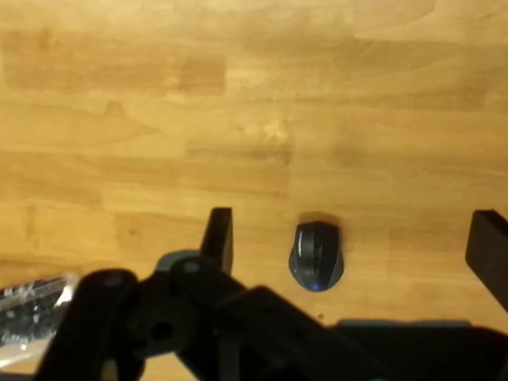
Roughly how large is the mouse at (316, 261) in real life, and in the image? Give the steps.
True size: about 8.9 cm
Endpoints: (316, 221), (316, 291)
Apparent size = 291 - 221 = 70 px
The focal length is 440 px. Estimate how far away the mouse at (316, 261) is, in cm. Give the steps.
Distance from the camera = focal length * true size / apparent size = 440 * 8.9 / 70 = 55.9 cm
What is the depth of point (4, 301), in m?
0.64
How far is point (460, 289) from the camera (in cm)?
57.9
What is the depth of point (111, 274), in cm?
10.7
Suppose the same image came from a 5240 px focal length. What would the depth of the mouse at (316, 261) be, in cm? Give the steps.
Distance from the camera = focal length * true size / apparent size = 5240 * 8.9 / 70 = 666.2 cm
